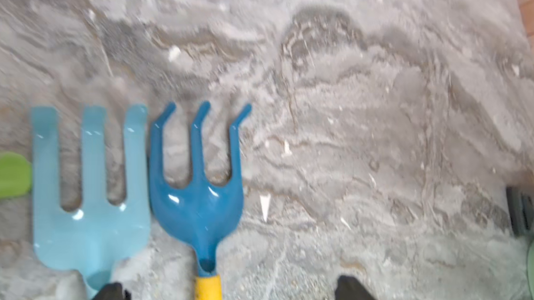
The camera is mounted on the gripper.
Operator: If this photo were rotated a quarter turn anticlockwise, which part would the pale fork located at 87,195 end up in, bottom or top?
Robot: Bottom
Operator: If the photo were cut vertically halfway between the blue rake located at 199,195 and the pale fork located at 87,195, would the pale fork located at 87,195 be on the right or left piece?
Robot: Left
